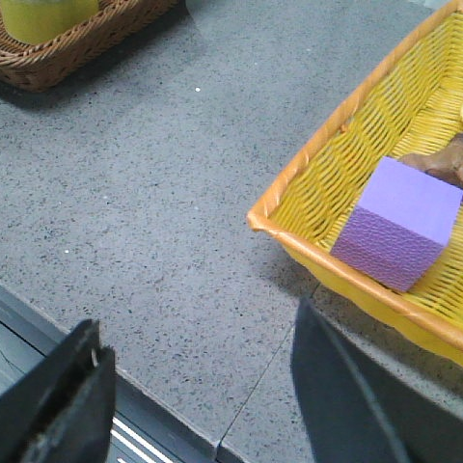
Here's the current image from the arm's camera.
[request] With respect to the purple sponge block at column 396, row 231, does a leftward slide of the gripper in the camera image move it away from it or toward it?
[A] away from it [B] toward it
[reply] [A] away from it
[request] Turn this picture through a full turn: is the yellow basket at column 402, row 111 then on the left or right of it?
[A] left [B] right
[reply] [B] right
